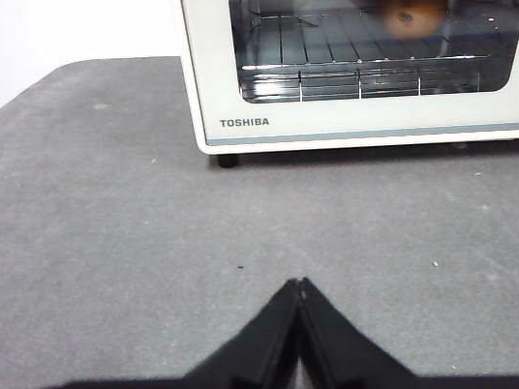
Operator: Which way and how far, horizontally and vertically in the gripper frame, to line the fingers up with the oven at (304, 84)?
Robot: Right: 0.2 in and up: 1.4 in
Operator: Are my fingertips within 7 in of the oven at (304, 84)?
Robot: No
